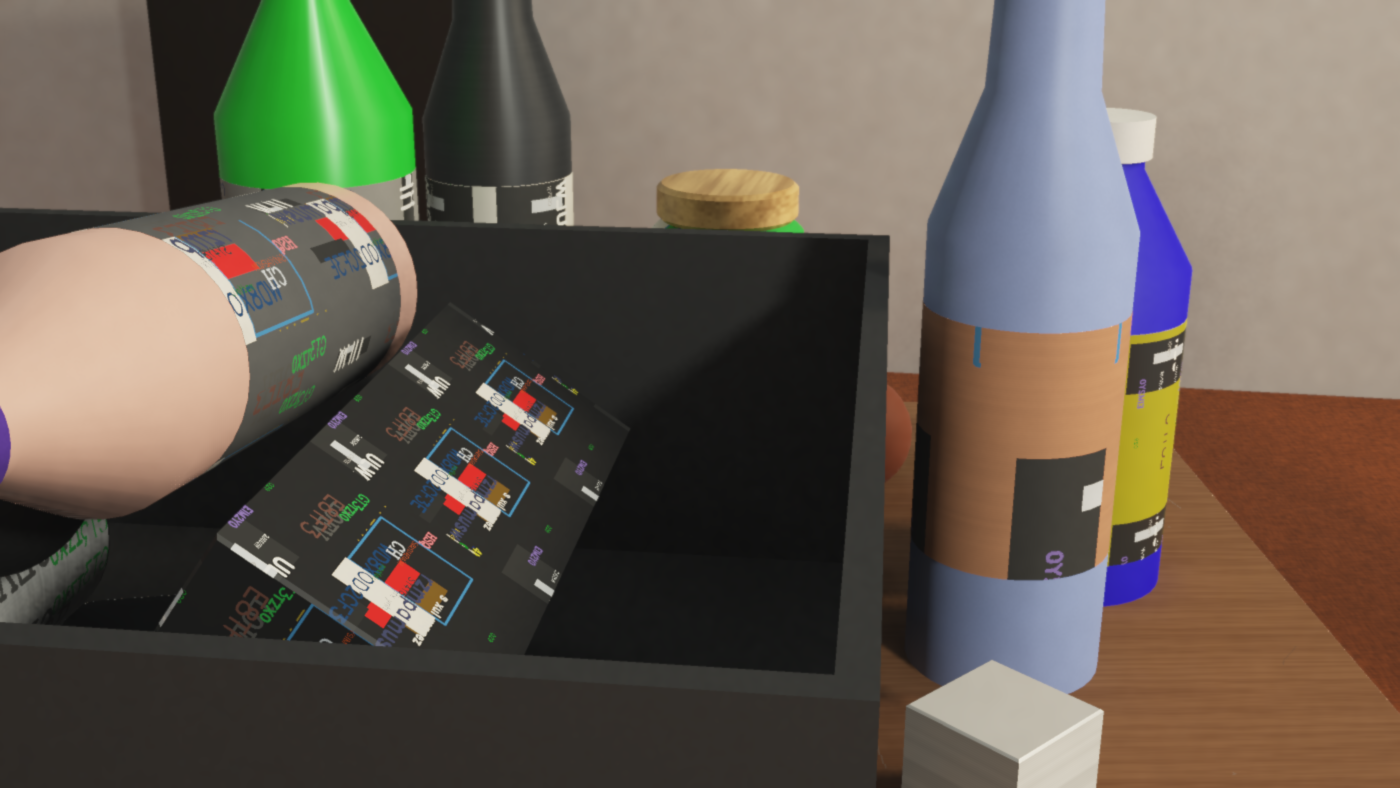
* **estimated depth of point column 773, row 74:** 335.2 cm
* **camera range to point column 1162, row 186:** 329.7 cm
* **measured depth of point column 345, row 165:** 53.1 cm
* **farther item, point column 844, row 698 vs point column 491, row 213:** point column 491, row 213
